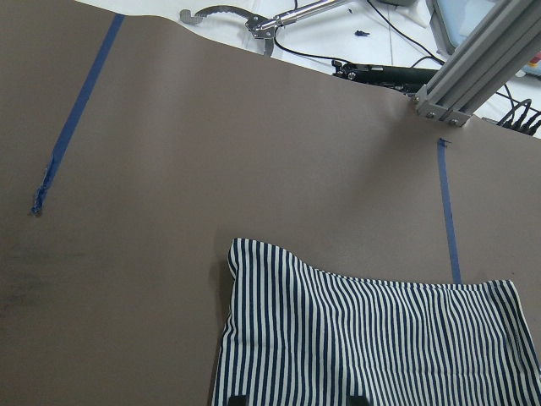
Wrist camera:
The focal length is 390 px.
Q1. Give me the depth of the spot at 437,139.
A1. 19.2 inches

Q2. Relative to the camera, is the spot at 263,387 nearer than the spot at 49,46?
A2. yes

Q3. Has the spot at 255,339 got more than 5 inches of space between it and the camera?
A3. yes

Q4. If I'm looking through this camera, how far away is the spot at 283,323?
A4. 12.8 inches

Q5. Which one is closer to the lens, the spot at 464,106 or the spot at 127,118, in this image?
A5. the spot at 127,118

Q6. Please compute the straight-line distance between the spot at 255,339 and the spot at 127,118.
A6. 9.4 inches

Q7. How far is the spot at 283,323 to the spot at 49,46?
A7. 14.0 inches

